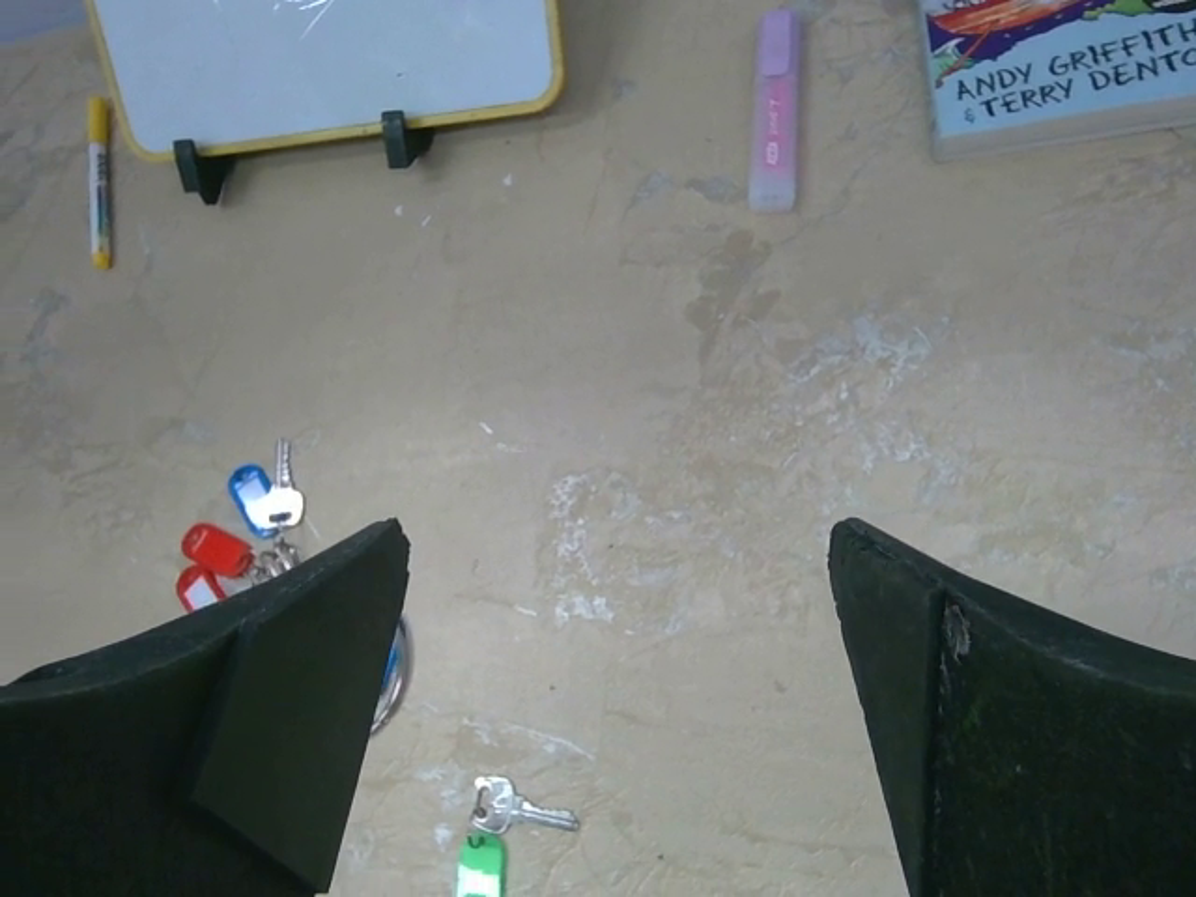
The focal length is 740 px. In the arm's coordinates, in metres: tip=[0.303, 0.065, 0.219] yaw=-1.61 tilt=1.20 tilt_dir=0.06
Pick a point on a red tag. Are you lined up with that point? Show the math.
Red tag: pixel (210, 546)
Spot straight below the gripper: (726, 617)
Gap right in the image ≈ -0.292 m
Gap up in the image ≈ 0.047 m
Image right, in the arm's axes = (cos(yaw), sin(yaw)) = (cos(-1.61), sin(-1.61)) = (-0.039, -0.999)
Image up, in the arm's axes = (-sin(yaw), cos(yaw)) = (0.999, -0.039)
Move = gap right × image right + gap up × image up = -0.292 × (-0.039, -0.999) + 0.047 × (0.999, -0.039) = (0.058, 0.290) m
Target = tip + move = (0.303, 0.065) + (0.058, 0.290) = (0.361, 0.355) m
Length of the move = √(0.058² + 0.290²) = 0.296 m
Lined up (within 0.02 m)? 0.296 ≥ 0.02, so no
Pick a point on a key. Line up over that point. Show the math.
Key: pixel (499, 808)
Spot straight below the gripper: (726, 617)
Gap right in the image ≈ -0.112 m
Gap up in the image ≈ -0.086 m
Image right, in the arm's axes = (cos(yaw), sin(yaw)) = (cos(-1.61), sin(-1.61)) = (-0.039, -0.999)
Image up, in the arm's axes = (-sin(yaw), cos(yaw)) = (0.999, -0.039)
Move = gap right × image right + gap up × image up = -0.112 × (-0.039, -0.999) + (-0.086) × (0.999, -0.039) = (-0.082, 0.115) m
Target = tip + move = (0.303, 0.065) + (-0.082, 0.115) = (0.221, 0.180) m
Length of the move = √((-0.082)² + 0.115²) = 0.141 m
Lined up already (within 0.02 m)? 0.141 ≥ 0.02, so no
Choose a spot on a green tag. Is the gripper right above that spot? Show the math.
Green tag: pixel (483, 851)
Spot straight below the gripper: (726, 617)
Gap right in the image ≈ -0.119 m
Gap up in the image ≈ -0.105 m
Image right, in the arm's axes = (cos(yaw), sin(yaw)) = (cos(-1.61), sin(-1.61)) = (-0.039, -0.999)
Image up, in the arm's axes = (-sin(yaw), cos(yaw)) = (0.999, -0.039)
Move = gap right × image right + gap up × image up = -0.119 × (-0.039, -0.999) + (-0.105) × (0.999, -0.039) = (-0.100, 0.123) m
Target = tip + move = (0.303, 0.065) + (-0.100, 0.123) = (0.203, 0.188) m
Length of the move = √((-0.100)² + 0.123²) = 0.159 m
Lined up (within 0.02 m)? 0.159 ≥ 0.02, so no
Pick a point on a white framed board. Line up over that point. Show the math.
White framed board: pixel (234, 75)
Spot straight below the gripper: (726, 617)
Gap right in the image ≈ -0.274 m
Gap up in the image ≈ 0.327 m
Image right, in the arm's axes = (cos(yaw), sin(yaw)) = (cos(-1.61), sin(-1.61)) = (-0.039, -0.999)
Image up, in the arm's axes = (-sin(yaw), cos(yaw)) = (0.999, -0.039)
Move = gap right × image right + gap up × image up = -0.274 × (-0.039, -0.999) + 0.327 × (0.999, -0.039) = (0.337, 0.261) m
Target = tip + move = (0.303, 0.065) + (0.337, 0.261) = (0.640, 0.326) m
Length of the move = √(0.337² + 0.261²) = 0.426 m
Lined up already (within 0.02 m)? 0.426 ≥ 0.02, so no
